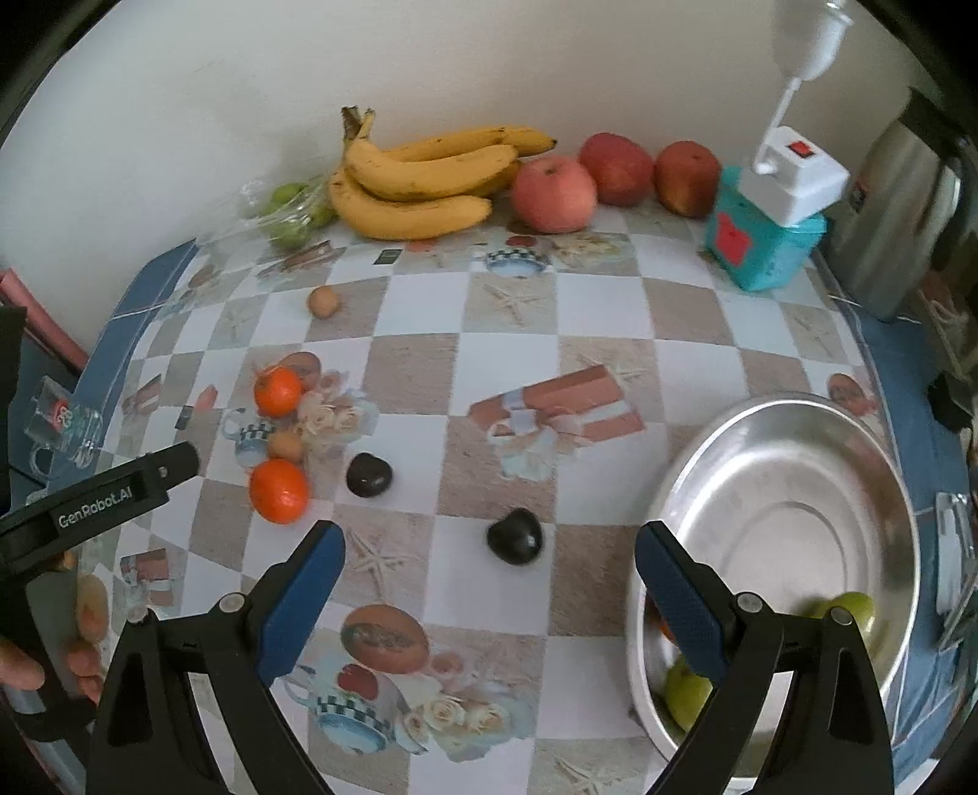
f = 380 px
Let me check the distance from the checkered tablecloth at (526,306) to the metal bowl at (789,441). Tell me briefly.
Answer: Close to 0.205 m.
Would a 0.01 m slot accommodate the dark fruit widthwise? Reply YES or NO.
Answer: NO.
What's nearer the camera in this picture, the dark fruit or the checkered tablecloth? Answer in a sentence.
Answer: The dark fruit is the nearer one.
